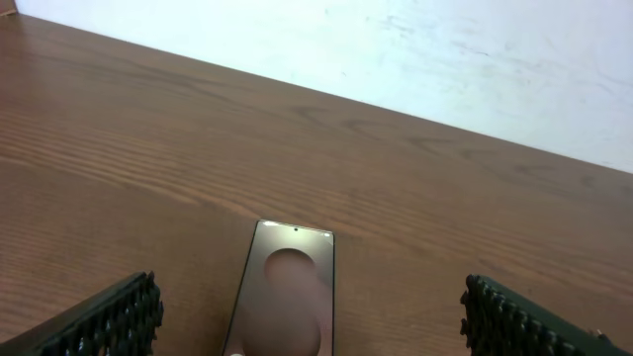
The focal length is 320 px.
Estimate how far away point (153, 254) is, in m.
0.27
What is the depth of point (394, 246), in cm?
33.9
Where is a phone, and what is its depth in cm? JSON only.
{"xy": [282, 319], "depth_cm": 24.9}
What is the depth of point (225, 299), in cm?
25.0
